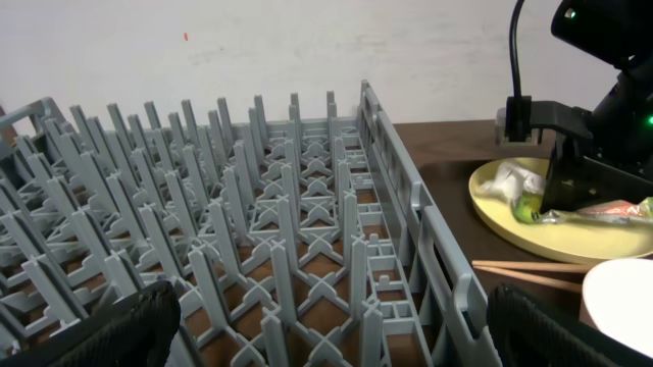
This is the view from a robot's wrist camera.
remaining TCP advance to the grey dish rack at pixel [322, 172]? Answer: 33.6 cm
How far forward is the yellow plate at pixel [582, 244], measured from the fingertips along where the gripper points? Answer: 19.7 cm
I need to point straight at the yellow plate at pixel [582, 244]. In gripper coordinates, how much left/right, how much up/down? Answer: right by 25.2 cm and down by 12.5 cm
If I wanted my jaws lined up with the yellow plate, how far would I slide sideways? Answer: right by 25.2 cm
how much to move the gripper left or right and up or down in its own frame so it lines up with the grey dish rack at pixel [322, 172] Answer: left by 0.9 cm and down by 11.0 cm
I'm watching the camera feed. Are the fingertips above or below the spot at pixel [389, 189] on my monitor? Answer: below
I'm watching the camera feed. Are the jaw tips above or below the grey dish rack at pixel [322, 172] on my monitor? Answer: below
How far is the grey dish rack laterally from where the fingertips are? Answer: left by 0.9 cm
